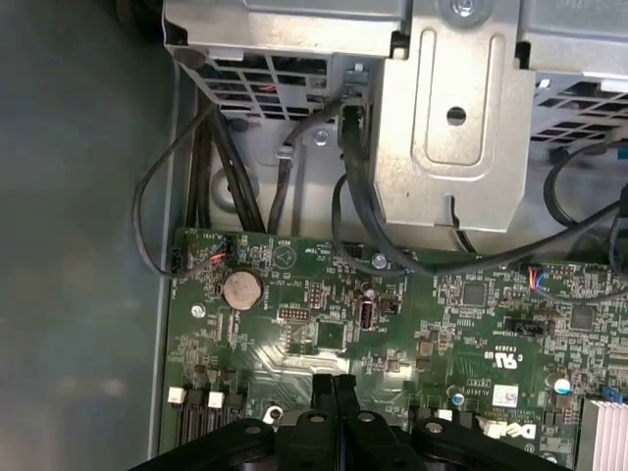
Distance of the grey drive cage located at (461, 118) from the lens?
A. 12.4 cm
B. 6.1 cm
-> A.
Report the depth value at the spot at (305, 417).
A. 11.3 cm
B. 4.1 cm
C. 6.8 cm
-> A.
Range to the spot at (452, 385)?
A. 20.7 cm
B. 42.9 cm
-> A.
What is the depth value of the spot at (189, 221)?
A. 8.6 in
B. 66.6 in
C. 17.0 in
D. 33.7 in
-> A.
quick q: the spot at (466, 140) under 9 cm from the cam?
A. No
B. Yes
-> A.
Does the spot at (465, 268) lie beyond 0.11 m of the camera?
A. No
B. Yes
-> B.
